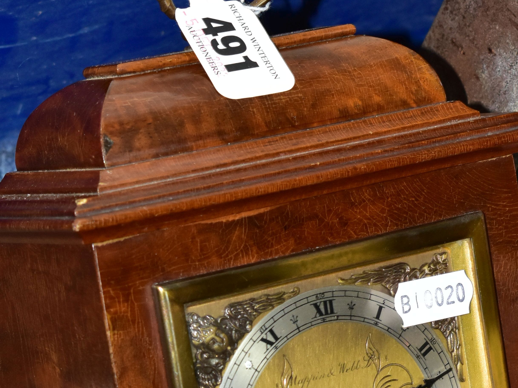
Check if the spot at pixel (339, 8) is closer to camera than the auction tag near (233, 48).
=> No.
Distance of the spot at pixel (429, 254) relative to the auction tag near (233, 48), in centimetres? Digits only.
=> 8.6
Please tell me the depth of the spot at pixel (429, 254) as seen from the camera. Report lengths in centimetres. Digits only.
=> 59.3
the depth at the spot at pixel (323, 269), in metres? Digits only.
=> 0.575
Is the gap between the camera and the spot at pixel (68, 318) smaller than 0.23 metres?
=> No.
